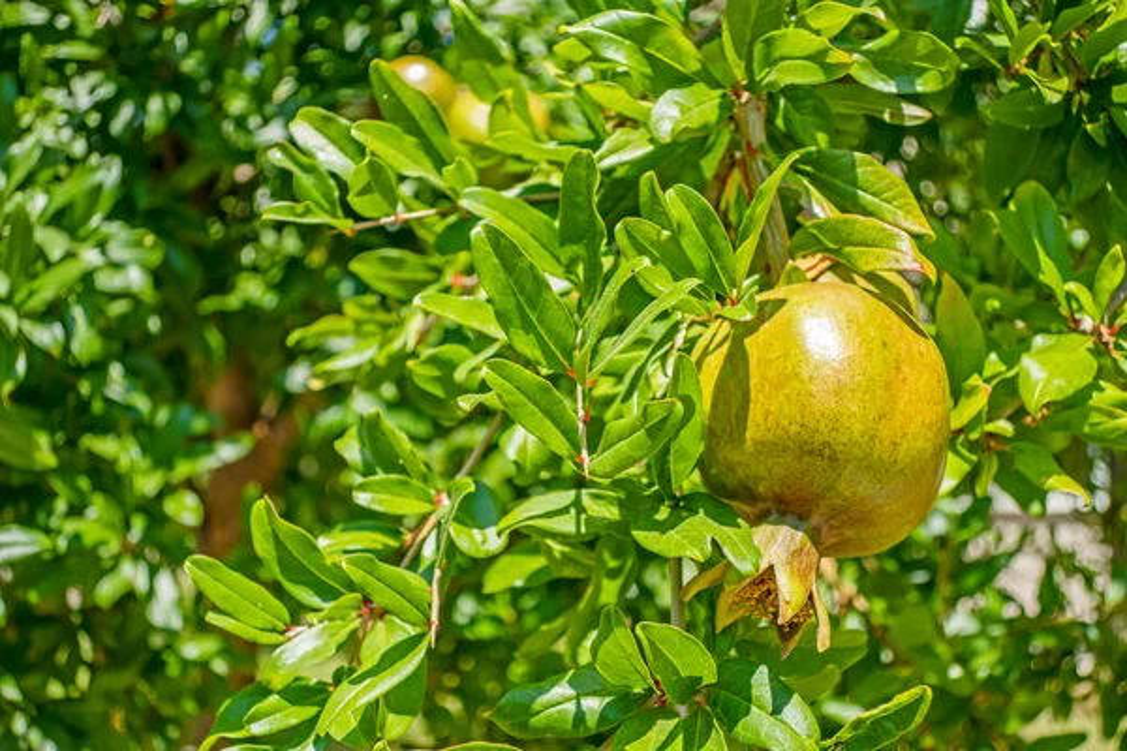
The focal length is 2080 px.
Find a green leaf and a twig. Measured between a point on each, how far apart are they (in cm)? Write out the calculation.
Green leaf: pixel (566, 706), depth ≈ 62.7 cm
Twig: pixel (431, 213), depth ≈ 78.9 cm
Gap in the image plane ≈ 16.9 cm
Depth gap = 78.9 − 62.7 = 16.2 cm
Total distance = √(gap in the image plane² + depth gap²) = √(16.9² + 16.2²) = 23.4 cm
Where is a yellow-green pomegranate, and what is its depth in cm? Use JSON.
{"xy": [821, 438], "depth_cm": 60.8}
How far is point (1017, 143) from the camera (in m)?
0.758
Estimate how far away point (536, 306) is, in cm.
64.5
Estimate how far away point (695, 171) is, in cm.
72.4
